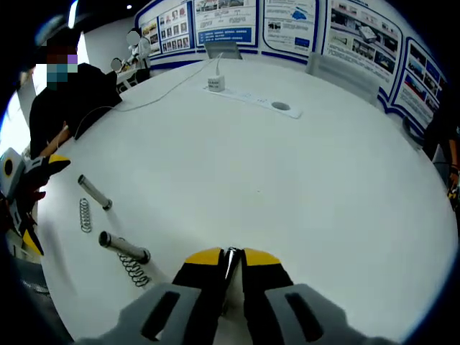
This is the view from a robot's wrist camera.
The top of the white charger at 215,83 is 0.042 m above the table.
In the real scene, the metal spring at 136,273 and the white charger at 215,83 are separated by 0.385 m, point to point.
